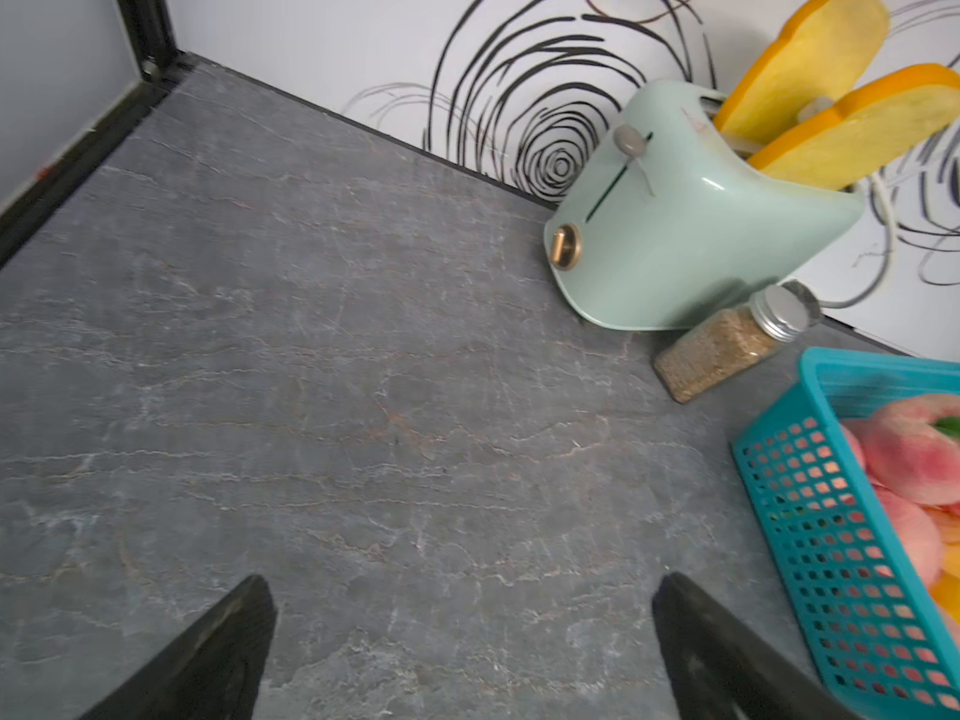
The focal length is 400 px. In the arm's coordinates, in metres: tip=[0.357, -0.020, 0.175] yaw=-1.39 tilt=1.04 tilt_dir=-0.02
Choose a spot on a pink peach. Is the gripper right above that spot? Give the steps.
Pink peach: pixel (932, 468)
Going straight down, the gripper lands at: (365, 609)
Gap right in the picture ≈ 0.386 m
Gap up in the picture ≈ 0.084 m
Picture right, in the arm's axes = (cos(yaw), sin(yaw)) = (cos(-1.39), sin(-1.39)) = (0.180, -0.984)
Picture up, in the arm's axes = (-sin(yaw), cos(yaw)) = (0.984, 0.180)
Move = gap right × picture right + gap up × picture up = 0.386 × (0.180, -0.984) + 0.084 × (0.984, 0.180) = (0.152, -0.365) m
Goal = tip + move = (0.357, -0.020) + (0.152, -0.365) = (0.509, -0.385) m
Distance to move = √(0.152² + (-0.365)²) = 0.395 m
Lined up (within 0.02 m)? 0.395 ≥ 0.02, so no
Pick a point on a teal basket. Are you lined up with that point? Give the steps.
Teal basket: pixel (888, 661)
Going straight down, the gripper lands at: (365, 609)
Gap right in the picture ≈ 0.323 m
Gap up in the picture ≈ -0.026 m
Picture right, in the arm's axes = (cos(yaw), sin(yaw)) = (cos(-1.39), sin(-1.39)) = (0.180, -0.984)
Picture up, in the arm's axes = (-sin(yaw), cos(yaw)) = (0.984, 0.180)
Move = gap right × picture right + gap up × picture up = 0.323 × (0.180, -0.984) + (-0.026) × (0.984, 0.180) = (0.033, -0.323) m
Goal = tip + move = (0.357, -0.020) + (0.033, -0.323) = (0.390, -0.343) m
Distance to move = √(0.033² + (-0.323)²) = 0.325 m
Lined up (within 0.02 m)? 0.325 ≥ 0.02, so no
